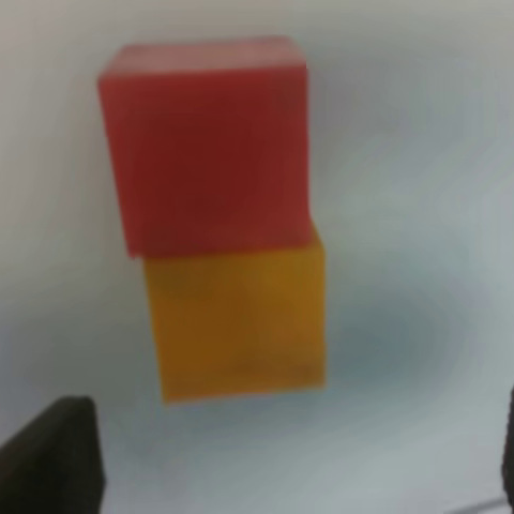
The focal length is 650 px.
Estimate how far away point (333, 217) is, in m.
0.182
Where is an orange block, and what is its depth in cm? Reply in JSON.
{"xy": [240, 316], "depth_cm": 14.6}
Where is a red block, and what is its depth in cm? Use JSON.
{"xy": [206, 118], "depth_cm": 12.6}
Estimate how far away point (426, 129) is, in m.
0.173
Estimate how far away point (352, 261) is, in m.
0.190
